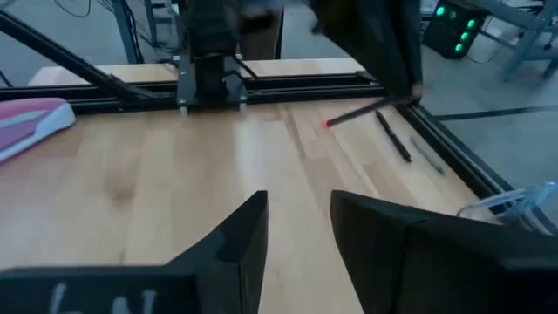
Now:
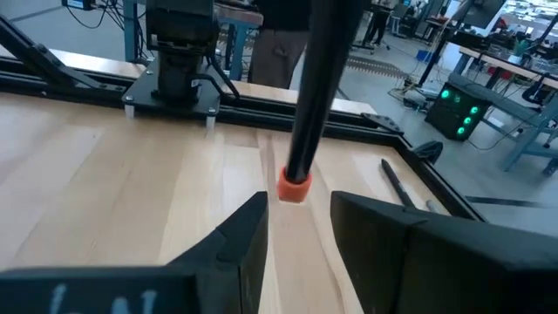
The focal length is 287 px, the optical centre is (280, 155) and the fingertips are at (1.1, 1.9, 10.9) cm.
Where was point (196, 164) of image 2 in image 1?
[244, 142]
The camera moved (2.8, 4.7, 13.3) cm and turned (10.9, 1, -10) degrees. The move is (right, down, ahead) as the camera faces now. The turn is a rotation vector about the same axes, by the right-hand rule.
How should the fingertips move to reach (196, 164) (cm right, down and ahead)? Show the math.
Same point in image 1: (244, 142)
Lens distortion: small
Without the rotation = (244, 142) rotated by (-10.9, -1, 10) degrees = (237, 190)
Shift in x = 237 - 196 = 41 px
Pixels from centre = 237 - 280 = -43 px
Depth = (focal length · move right - pixels from centre · move ahead) / shift = (287 · 2.8 - (-43) · 13.3) / 41 = (803.6 - (-571.9)) / 41 = 1375.5 / 41 = 33.5 cm
Right of the camera = (x - centre x) · depth / focal length = (196 - 280) · 33.5 / 287 = -9.8 cm
Down from the camera = (y - centre y) · depth / focal length = (164 - 155) · 33.5 / 287 = 1.1 cm
Offset = (right, down, depth) - fingertips = (-9.8, 1.1, 33.5) - (1.1, 1.9, 10.9) = (-10.9, -0.8, 22.6) cm
Between the fingers? no
